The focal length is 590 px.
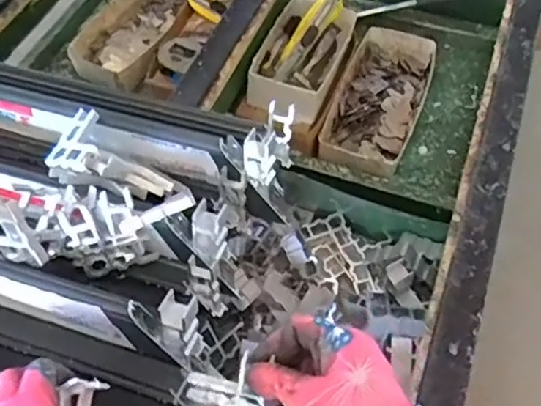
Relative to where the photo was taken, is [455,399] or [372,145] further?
[372,145]

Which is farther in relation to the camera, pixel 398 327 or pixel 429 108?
pixel 429 108

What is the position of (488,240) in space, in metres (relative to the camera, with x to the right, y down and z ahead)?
(0.202, 0.035, 0.542)

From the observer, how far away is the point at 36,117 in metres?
0.576

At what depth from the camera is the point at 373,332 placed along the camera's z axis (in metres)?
0.647

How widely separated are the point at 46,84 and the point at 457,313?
1.523 feet

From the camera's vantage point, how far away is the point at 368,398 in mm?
374

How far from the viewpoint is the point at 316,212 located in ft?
2.479

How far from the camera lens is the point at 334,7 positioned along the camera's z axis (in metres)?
0.768

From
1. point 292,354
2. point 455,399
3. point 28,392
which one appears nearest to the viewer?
point 28,392

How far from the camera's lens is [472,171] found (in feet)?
1.925

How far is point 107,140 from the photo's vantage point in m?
0.558

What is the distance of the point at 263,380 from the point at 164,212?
0.500ft

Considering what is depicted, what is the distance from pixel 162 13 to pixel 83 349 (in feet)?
2.098

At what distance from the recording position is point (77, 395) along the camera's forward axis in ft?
1.274

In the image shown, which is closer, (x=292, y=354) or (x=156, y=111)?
(x=292, y=354)

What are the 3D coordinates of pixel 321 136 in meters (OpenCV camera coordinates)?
(0.067, -0.088, 0.773)

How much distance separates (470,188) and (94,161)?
357mm

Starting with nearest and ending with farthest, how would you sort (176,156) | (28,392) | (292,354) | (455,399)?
1. (28,392)
2. (292,354)
3. (455,399)
4. (176,156)

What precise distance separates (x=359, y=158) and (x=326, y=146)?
0.047 meters

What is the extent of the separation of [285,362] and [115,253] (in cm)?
17.8

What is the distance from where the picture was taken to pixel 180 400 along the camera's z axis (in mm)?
450

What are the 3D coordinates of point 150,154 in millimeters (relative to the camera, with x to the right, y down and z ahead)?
(-113, -46, 552)
